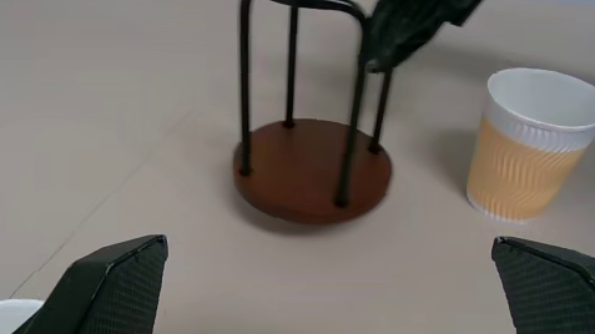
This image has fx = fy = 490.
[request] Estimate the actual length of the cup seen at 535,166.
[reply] Estimated 3.8 inches.
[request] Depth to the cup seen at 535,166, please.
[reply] Maybe 11.6 inches.
